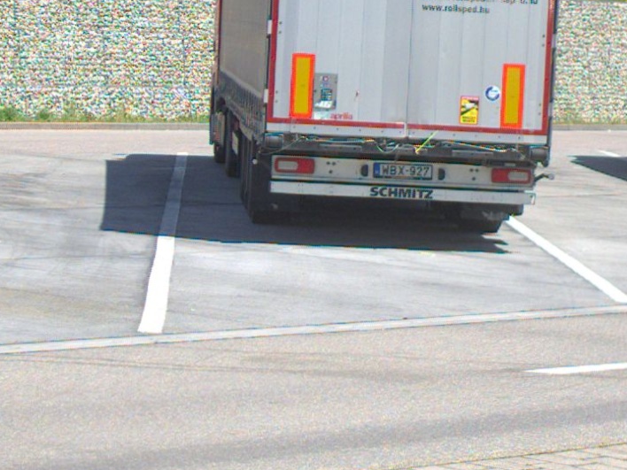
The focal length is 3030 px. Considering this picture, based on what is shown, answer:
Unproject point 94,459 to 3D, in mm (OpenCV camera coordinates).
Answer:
(-893, 910, 12365)

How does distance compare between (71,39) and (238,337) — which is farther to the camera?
(71,39)

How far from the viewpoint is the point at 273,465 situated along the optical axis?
39.6 feet

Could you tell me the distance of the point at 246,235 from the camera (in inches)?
1080

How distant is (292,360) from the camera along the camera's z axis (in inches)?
681

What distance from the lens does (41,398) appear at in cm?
1482

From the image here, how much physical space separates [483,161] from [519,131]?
2.01m

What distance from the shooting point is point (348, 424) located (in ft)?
45.1

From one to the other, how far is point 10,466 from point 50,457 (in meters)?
0.38

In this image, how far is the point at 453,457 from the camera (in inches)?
490

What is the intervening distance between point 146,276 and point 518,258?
4.76m

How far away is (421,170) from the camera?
27.1 m

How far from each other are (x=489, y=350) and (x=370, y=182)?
1153cm

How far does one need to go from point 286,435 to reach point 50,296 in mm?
8169

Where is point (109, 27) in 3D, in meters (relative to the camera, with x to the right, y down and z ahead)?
(-3.65, -3.67, 54.05)

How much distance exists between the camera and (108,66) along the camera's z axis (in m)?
54.0

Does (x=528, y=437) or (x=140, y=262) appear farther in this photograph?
(x=140, y=262)

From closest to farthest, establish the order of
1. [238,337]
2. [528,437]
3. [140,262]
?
[528,437] < [238,337] < [140,262]

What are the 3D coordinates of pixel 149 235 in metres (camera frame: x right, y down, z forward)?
(-1.46, 0.00, 27.03)

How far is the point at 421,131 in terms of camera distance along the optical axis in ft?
88.1

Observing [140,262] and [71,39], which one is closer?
[140,262]

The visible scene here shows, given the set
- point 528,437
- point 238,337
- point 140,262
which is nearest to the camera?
point 528,437

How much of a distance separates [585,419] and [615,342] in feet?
16.2
